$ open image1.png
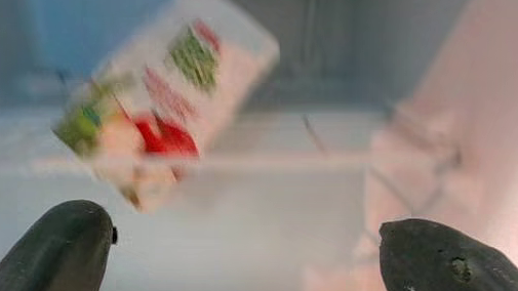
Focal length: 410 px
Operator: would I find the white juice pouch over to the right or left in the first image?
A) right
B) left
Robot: B) left
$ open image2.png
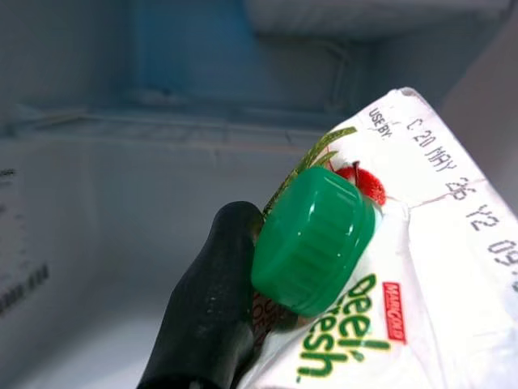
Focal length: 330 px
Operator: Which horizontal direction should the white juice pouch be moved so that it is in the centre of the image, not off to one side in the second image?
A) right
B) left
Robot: B) left
